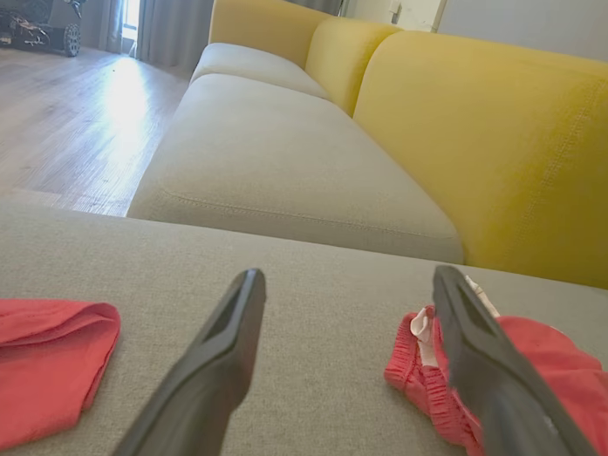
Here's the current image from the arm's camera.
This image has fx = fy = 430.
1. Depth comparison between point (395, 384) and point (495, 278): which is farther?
Of the two, point (395, 384) and point (495, 278), the farther is point (495, 278).
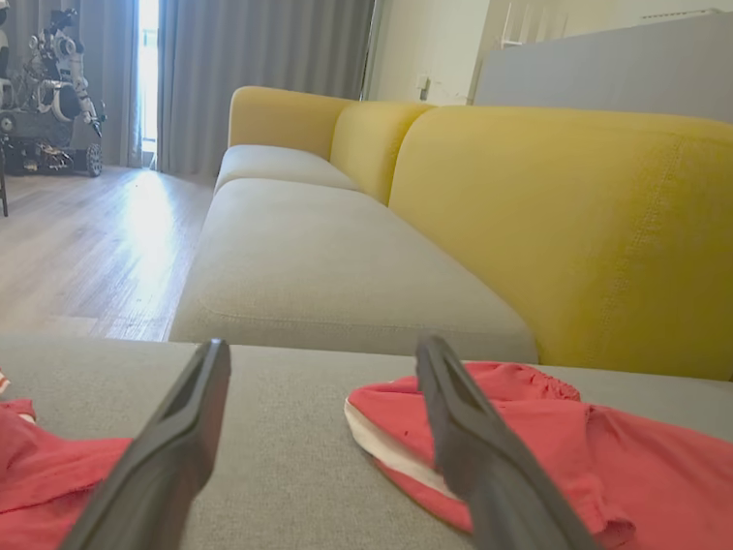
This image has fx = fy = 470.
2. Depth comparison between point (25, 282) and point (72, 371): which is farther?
Of the two, point (25, 282) and point (72, 371), the farther is point (25, 282).
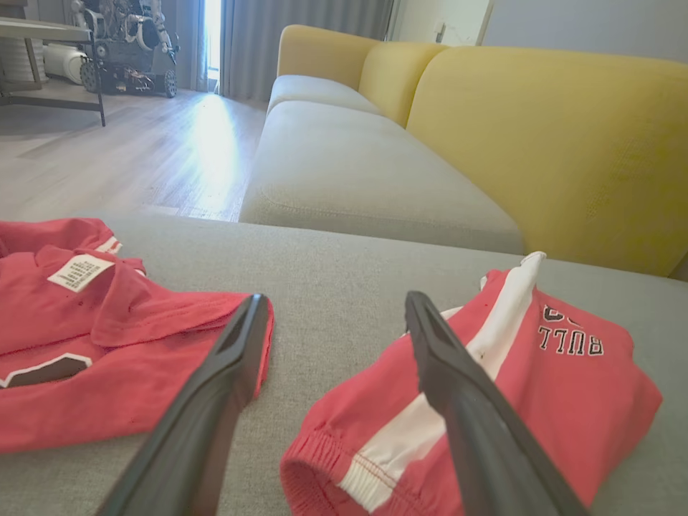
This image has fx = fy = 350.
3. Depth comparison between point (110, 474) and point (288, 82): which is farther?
Of the two, point (110, 474) and point (288, 82), the farther is point (288, 82).
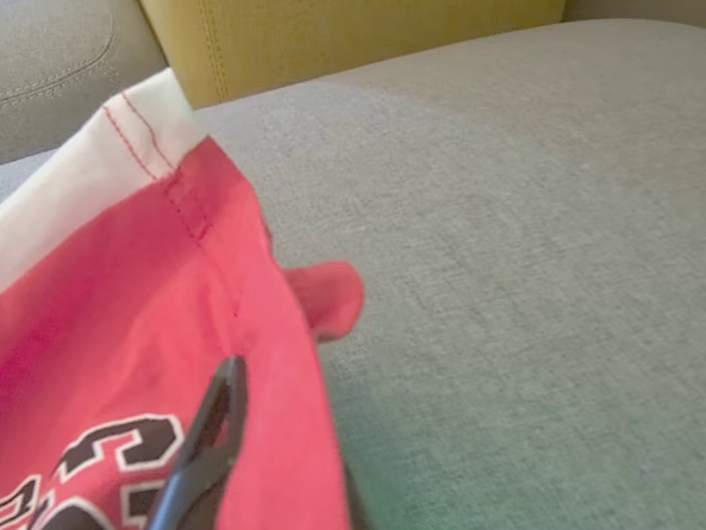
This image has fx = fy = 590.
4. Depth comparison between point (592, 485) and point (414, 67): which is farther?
Of the two, point (592, 485) and point (414, 67), the farther is point (414, 67).
